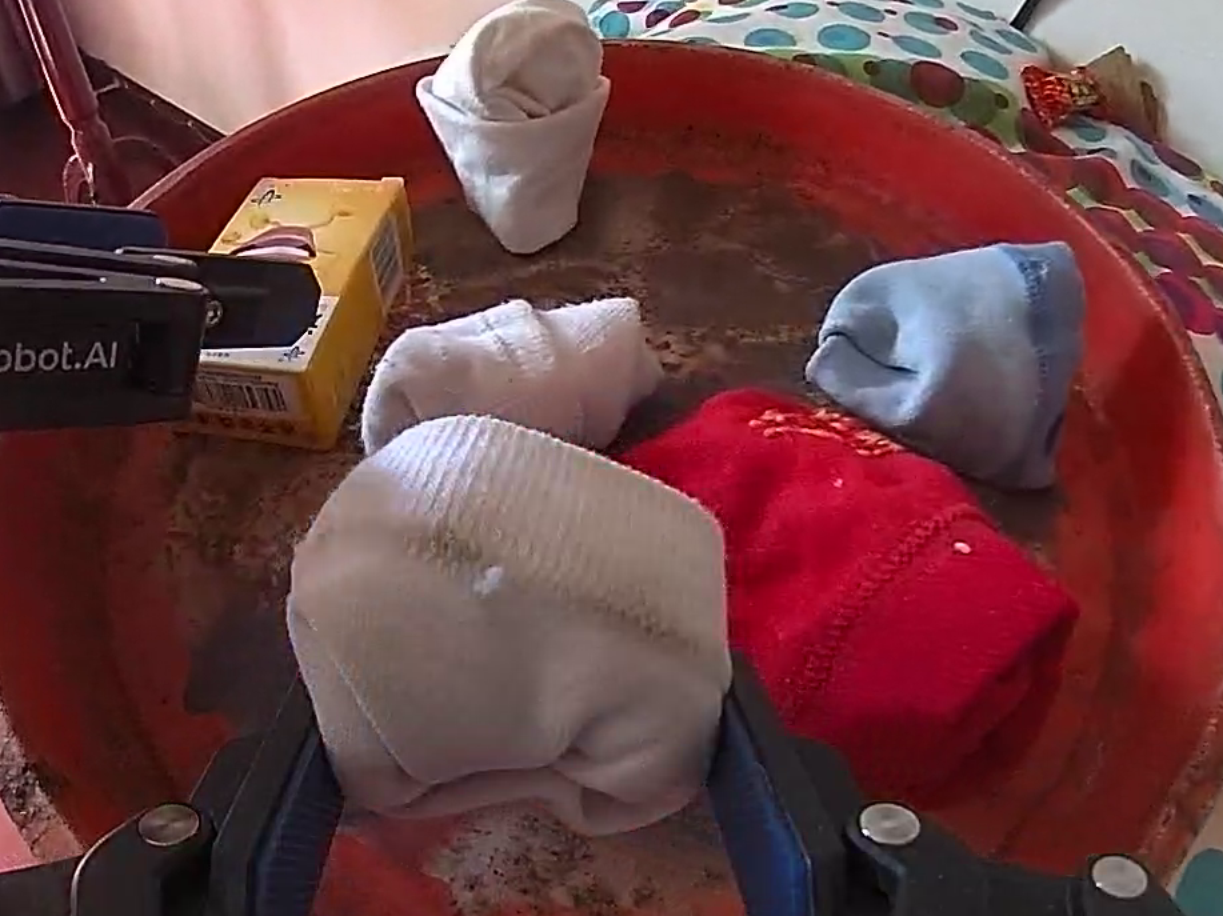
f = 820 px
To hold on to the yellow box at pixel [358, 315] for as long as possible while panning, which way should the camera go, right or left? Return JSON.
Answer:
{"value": "left"}
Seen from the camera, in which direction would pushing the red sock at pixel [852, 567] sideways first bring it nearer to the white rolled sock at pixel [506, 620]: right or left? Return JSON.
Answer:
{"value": "left"}
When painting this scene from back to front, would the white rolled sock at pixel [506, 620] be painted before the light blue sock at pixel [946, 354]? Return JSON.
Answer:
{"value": "no"}
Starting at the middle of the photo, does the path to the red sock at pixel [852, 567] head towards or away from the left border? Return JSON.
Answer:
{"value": "away from"}
